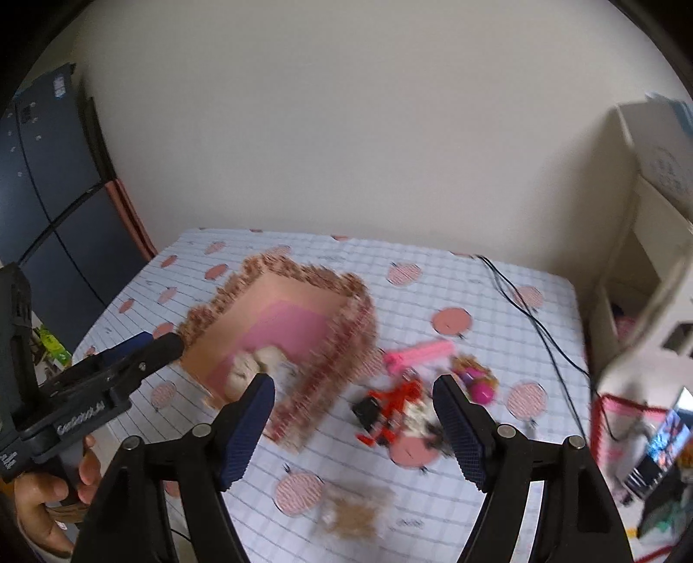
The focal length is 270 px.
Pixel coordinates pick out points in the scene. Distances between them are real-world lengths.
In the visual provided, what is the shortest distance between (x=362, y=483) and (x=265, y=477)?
5.10 inches

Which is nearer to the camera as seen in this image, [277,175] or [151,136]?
[277,175]

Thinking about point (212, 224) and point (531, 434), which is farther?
point (212, 224)

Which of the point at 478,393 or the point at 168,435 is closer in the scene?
the point at 478,393

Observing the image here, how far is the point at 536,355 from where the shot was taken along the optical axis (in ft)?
1.146

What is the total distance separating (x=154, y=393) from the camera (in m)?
0.396

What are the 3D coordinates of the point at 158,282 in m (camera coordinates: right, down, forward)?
(-0.604, -0.073, 0.672)

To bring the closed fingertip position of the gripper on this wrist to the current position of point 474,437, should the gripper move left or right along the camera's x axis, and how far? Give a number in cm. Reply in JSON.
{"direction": "right", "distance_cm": 3.8}

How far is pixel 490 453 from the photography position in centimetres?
6.4

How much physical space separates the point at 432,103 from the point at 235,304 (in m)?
0.512

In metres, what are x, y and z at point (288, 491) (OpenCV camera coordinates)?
(-0.081, 0.239, 0.275)

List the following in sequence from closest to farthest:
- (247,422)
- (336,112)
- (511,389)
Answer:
(247,422) → (511,389) → (336,112)

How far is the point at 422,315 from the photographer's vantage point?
44.6 centimetres

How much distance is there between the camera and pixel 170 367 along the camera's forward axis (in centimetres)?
43.8

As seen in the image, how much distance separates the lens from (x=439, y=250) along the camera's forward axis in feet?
1.837

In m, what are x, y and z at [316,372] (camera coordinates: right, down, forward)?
(-0.039, 0.075, 0.291)

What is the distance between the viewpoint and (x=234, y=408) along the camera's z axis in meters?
0.084

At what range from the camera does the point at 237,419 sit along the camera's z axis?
0.079 m

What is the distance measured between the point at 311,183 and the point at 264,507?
26.46 inches

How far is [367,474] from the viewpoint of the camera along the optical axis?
28.3cm

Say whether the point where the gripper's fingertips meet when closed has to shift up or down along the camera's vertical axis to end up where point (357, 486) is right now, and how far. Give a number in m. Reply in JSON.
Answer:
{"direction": "down", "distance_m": 0.186}

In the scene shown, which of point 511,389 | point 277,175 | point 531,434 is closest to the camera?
point 531,434

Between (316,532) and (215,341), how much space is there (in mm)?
335

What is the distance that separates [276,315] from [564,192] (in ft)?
2.017

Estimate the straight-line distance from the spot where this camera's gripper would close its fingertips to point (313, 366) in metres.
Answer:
0.165

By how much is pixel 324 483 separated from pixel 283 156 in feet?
2.259

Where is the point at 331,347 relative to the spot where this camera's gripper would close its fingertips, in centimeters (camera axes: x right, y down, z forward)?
(-2.4, 1.3, 17.8)
